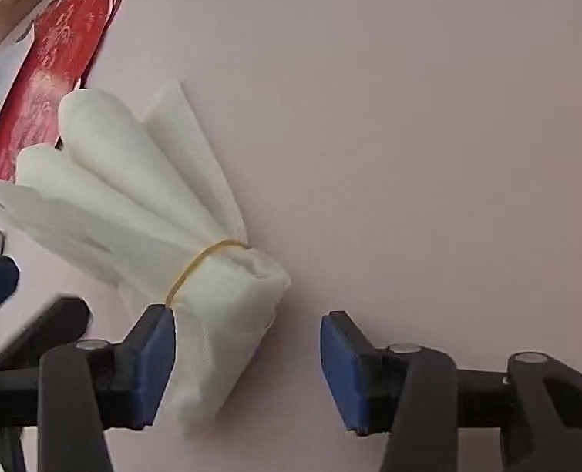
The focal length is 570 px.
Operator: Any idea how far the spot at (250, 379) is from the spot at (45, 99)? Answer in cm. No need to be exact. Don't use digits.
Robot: Thirty-nine centimetres.
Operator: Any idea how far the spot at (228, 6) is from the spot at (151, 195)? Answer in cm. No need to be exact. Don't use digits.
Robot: Sixteen centimetres.
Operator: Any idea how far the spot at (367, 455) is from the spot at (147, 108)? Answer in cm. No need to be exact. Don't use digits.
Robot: Twenty-three centimetres.
